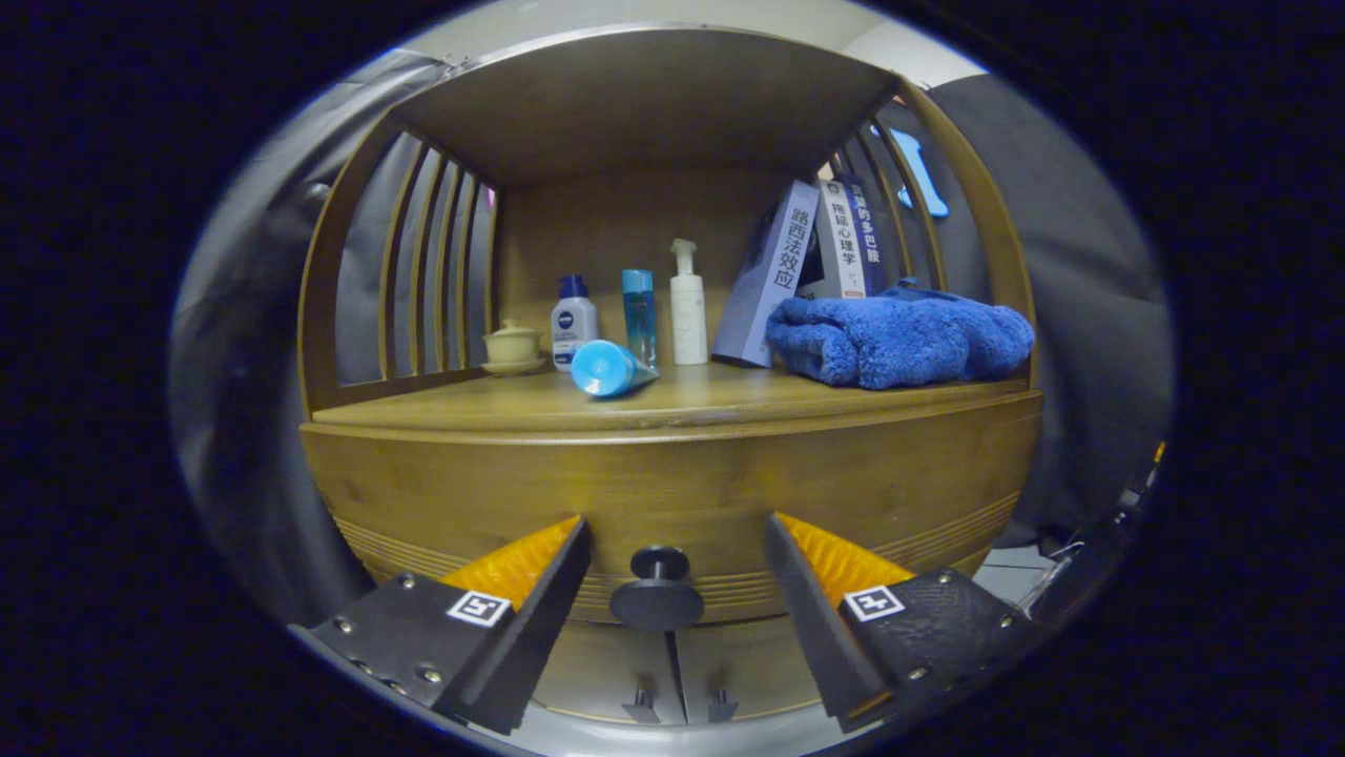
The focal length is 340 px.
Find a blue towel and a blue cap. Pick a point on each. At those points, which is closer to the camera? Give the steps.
Blue towel: at (908, 338), depth ≈ 15.4 cm
Blue cap: at (604, 364), depth ≈ 17.7 cm
Depths: 15.4 < 17.7
Closer: blue towel
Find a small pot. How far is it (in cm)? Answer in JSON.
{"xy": [511, 345], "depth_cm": 38.9}
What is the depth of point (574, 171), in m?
0.43
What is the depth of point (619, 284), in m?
0.48
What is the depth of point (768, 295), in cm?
32.6
